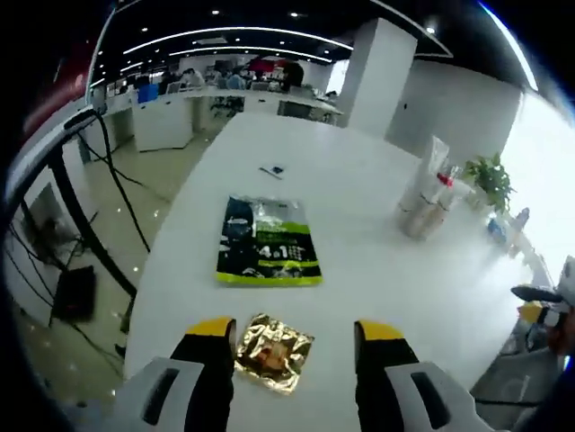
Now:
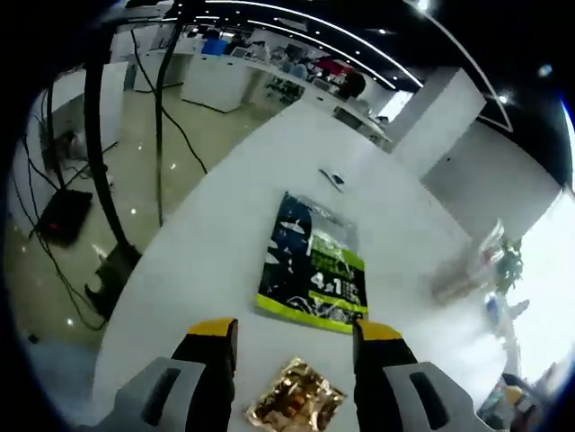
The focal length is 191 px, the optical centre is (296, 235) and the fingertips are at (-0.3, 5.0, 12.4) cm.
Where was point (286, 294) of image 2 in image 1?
[240, 268]
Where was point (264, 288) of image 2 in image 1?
[221, 268]
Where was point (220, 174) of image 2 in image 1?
[179, 204]
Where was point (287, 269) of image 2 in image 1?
[237, 251]
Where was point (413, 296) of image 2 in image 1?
[375, 238]
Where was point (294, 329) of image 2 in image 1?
[251, 291]
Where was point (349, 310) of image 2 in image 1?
[299, 267]
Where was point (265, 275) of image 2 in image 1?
[220, 259]
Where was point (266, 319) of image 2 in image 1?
[228, 289]
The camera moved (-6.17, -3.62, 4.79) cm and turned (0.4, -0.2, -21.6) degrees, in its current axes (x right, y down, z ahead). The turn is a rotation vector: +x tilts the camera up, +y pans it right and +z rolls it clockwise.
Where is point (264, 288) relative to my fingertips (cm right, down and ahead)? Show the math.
In image 1: (221, 268)
Lens distortion: too large to triangulate
Depth by eye ≈ 14.2 cm
Right of the camera ≈ -2.5 cm
Down from the camera ≈ 4.1 cm
Offset = (right, down, depth) - fingertips = (-2.5, 4.1, 14.2) - (-0.3, 5.0, 12.4) = (-2.2, -0.9, 1.8) cm
Between the fingers? no
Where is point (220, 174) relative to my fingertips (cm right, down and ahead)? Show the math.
In image 1: (179, 204)
Lens distortion: too large to triangulate
Depth by eye ≈ 20.2 cm
Right of the camera ≈ -8.9 cm
Down from the camera ≈ -7.1 cm
Offset = (right, down, depth) - fingertips = (-8.9, -7.1, 20.2) - (-0.3, 5.0, 12.4) = (-8.6, -12.1, 7.8) cm
Between the fingers? no
